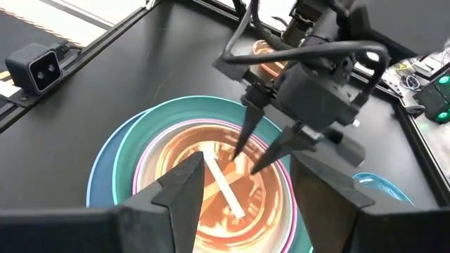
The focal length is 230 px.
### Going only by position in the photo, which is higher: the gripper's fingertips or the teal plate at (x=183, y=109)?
The teal plate at (x=183, y=109)

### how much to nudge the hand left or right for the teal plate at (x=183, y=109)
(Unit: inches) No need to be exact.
Left by 3 inches

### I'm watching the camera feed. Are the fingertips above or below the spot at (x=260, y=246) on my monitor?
Above

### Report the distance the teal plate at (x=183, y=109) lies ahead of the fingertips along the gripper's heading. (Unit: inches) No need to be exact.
8 inches

